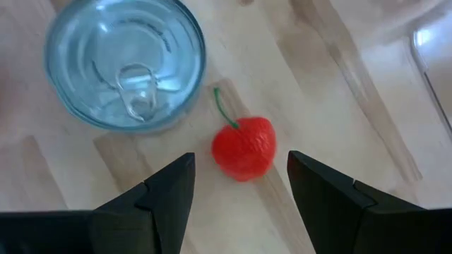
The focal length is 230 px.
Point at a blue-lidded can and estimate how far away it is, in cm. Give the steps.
Position in the image: (126, 67)
Edge pixels: (45, 65), (205, 65)
Apparent span = 205 - 45 = 160 px
Physical span ≈ 8.4 cm
Depth = focal length × physical span / apparent span = 230 × 8.4 / 160 = 12.1 cm
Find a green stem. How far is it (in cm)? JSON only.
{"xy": [221, 109], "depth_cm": 16.0}
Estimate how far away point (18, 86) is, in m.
0.146
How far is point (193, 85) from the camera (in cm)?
12.9
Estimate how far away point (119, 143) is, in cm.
15.0
